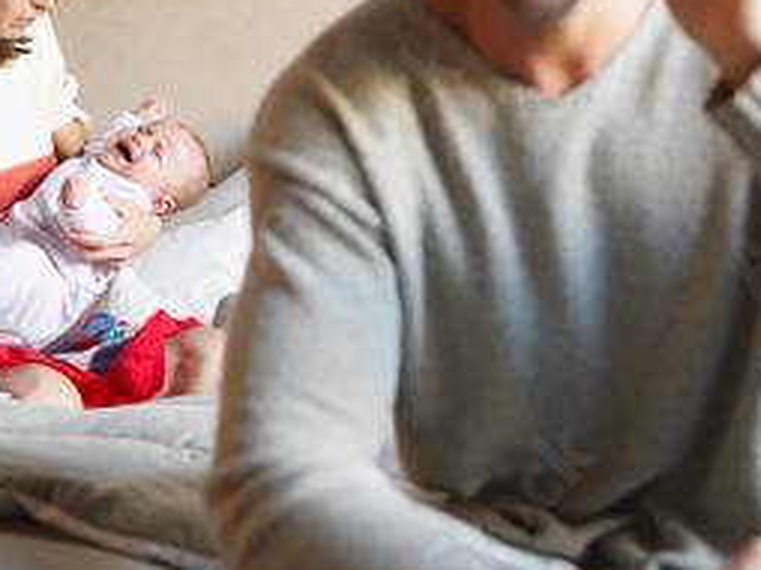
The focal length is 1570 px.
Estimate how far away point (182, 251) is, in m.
2.713
